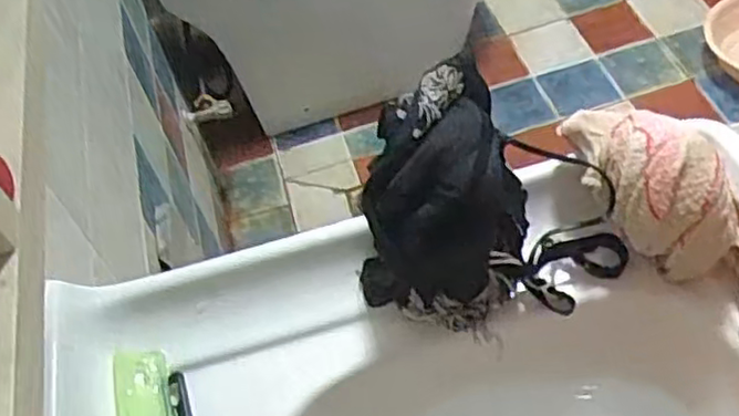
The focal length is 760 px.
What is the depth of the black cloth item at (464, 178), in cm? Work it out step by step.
Opposite edges: (467, 51), (467, 330)
Real size ~ 16.9 cm
Apparent size = 330 - 51 = 279 px
Depth = focal length * real size / apparent size = 760 * 16.9 / 279 = 46.0 cm
